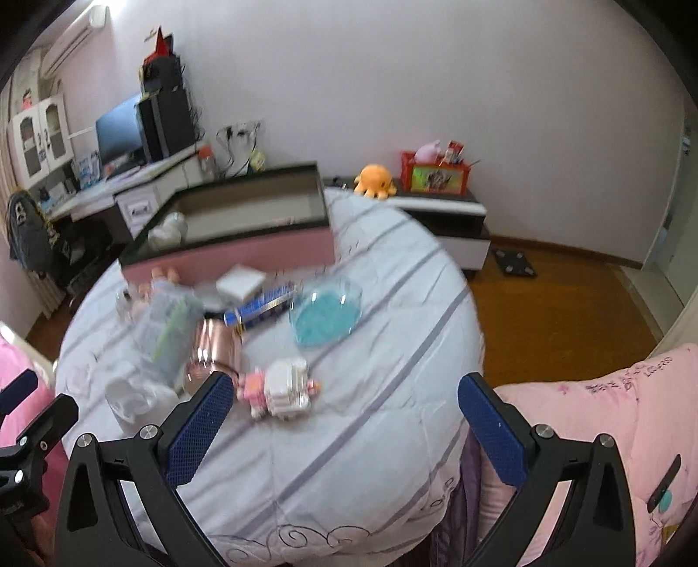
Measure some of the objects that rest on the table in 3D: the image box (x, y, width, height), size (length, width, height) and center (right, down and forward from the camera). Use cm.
pink and white toy: [237, 358, 83, 62]; [5.7, 3.9, 2.2]; [-5.0, 7.9, 17.5] cm

